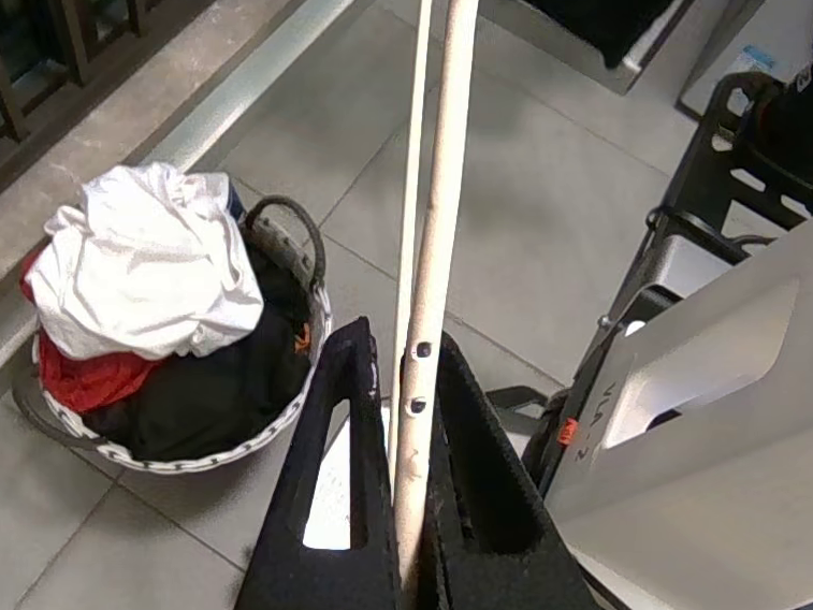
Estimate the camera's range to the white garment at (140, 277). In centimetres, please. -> 78.2 cm
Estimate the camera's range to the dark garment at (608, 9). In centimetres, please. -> 88.3 cm
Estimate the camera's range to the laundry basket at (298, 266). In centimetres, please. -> 94.1 cm
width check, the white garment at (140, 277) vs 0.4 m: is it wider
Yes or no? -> no
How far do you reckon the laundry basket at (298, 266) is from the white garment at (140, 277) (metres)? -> 0.236 m
